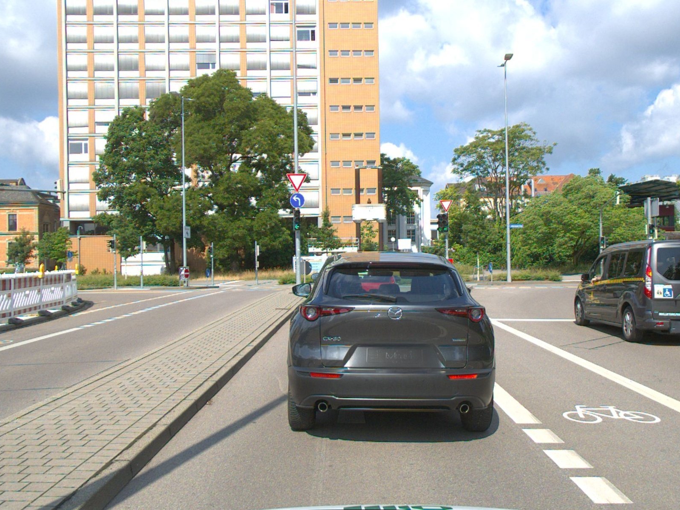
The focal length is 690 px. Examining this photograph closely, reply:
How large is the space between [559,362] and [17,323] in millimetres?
12872

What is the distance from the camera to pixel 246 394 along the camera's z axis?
7.50 metres

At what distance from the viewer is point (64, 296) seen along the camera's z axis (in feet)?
69.1

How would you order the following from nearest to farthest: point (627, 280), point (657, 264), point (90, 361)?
point (90, 361), point (657, 264), point (627, 280)

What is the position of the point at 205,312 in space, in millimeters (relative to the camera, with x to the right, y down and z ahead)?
(-3666, 1495, 18854)

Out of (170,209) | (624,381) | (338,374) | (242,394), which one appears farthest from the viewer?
(170,209)

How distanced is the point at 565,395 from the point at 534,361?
2.35 meters

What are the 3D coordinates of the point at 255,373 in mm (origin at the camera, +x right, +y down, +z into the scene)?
(-1085, 1455, 8889)

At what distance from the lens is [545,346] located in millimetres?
11632

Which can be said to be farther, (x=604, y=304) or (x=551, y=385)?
(x=604, y=304)

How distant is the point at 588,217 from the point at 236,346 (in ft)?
163

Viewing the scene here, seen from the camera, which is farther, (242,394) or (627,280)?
(627,280)

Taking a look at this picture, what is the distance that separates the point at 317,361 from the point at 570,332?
32.2 ft

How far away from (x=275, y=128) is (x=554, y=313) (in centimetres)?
5457

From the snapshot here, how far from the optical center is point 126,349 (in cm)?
1157

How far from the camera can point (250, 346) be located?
10.7 m

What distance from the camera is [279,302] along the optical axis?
66.6 ft

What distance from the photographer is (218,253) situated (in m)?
66.1

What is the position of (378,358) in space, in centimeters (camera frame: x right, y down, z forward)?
(31, 78, 542)

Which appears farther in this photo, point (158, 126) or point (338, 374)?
point (158, 126)

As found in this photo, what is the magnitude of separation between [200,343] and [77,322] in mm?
8188

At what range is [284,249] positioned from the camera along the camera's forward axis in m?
73.6

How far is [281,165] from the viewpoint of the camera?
246 feet
